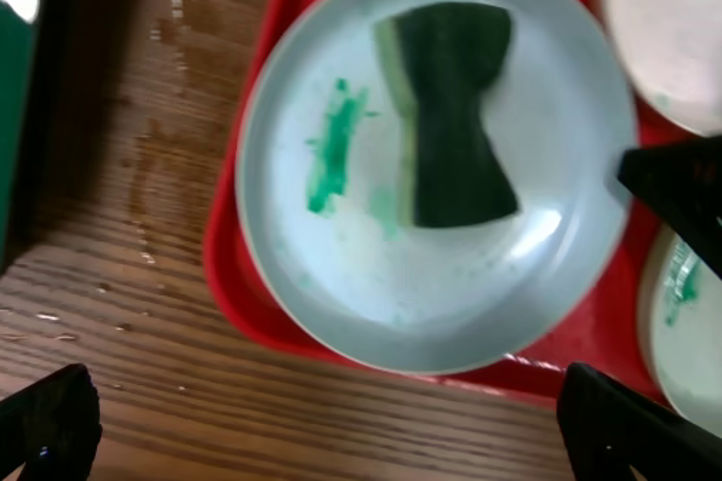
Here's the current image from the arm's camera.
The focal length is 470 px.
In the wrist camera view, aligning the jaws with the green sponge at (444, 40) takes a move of 4.4 cm right and 5.8 cm up.
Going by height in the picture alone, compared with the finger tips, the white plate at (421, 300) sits higher.
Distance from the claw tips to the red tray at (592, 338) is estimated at 22.5 cm.
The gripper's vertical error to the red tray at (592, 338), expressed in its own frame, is 10.0 cm down.
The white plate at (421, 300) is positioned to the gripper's right.
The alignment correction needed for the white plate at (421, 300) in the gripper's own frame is 4.7 cm right and 6.3 cm down.
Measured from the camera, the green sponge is 17.5 cm away.
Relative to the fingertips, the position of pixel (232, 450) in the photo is lower.
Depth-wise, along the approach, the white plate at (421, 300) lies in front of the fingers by 12.1 cm.
